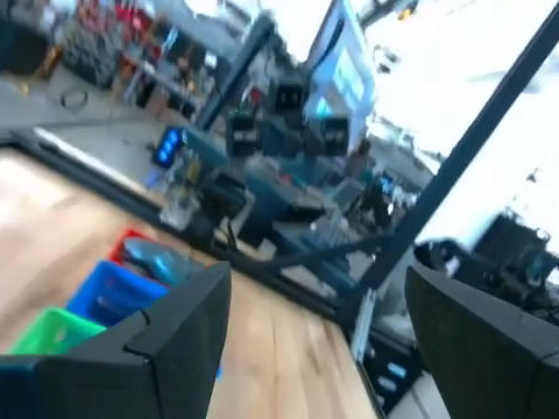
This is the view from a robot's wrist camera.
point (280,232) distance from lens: 30.2 inches
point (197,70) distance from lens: 148.2 inches
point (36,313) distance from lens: 14.0 inches
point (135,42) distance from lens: 146.5 inches
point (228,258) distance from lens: 27.7 inches
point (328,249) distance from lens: 31.6 inches
